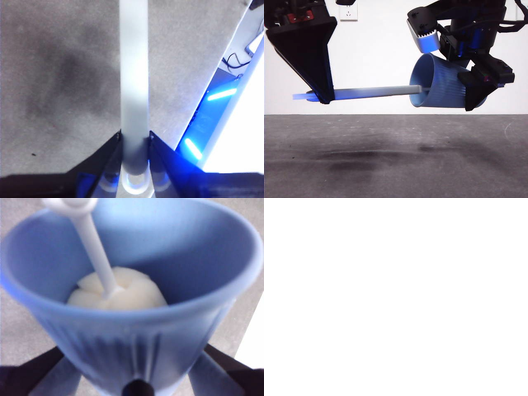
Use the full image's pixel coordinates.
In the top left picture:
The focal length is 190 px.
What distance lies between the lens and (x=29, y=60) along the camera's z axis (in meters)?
0.23

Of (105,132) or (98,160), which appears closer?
(98,160)

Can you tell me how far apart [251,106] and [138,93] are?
18.0 centimetres

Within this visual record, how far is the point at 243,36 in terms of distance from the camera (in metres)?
1.15

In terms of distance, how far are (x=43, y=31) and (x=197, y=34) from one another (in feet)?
0.62

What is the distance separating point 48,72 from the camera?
23.3 cm

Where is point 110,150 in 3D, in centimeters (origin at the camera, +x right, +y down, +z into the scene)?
(-1.3, 2.7, 10.0)

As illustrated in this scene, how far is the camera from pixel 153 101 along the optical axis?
23.0 cm

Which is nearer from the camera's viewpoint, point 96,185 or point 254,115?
point 96,185

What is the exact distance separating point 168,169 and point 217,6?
227mm

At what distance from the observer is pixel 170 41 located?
233mm

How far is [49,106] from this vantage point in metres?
0.23

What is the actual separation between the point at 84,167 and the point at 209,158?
18.5 centimetres

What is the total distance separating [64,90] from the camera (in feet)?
0.76

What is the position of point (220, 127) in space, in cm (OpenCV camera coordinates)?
(10.5, 3.4, 23.1)

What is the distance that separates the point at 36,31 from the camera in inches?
9.27

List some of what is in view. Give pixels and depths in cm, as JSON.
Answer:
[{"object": "handle", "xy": [134, 82], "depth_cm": 11.1}]

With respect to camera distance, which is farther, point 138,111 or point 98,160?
point 138,111
